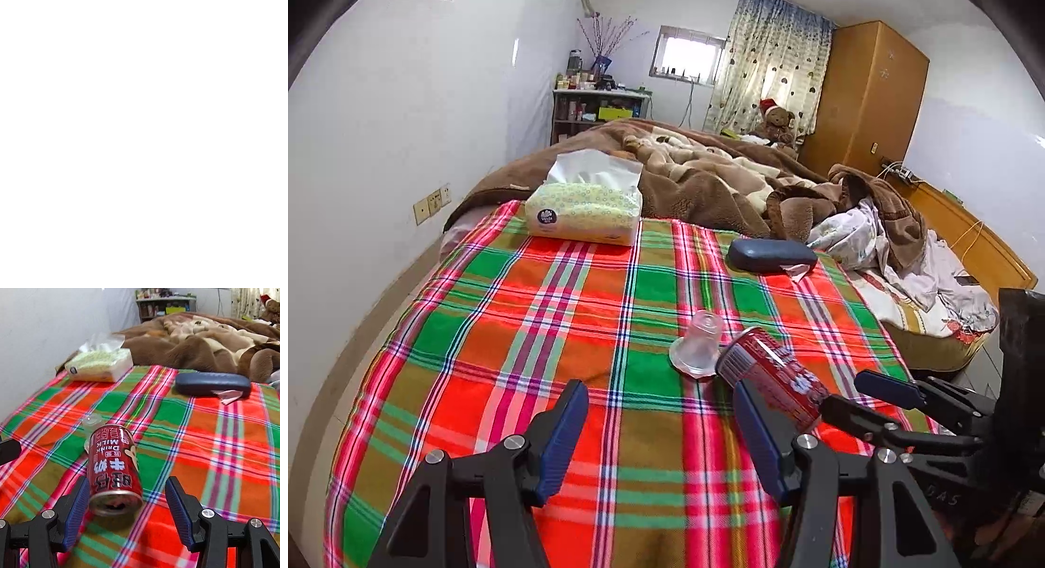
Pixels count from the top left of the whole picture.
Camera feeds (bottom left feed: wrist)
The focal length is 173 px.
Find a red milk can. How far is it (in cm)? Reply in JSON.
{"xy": [114, 469], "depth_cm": 13.9}
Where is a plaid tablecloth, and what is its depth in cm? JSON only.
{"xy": [214, 448], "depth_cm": 19.3}
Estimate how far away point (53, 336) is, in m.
1.048
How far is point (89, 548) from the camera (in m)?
0.137
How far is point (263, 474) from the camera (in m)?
0.152
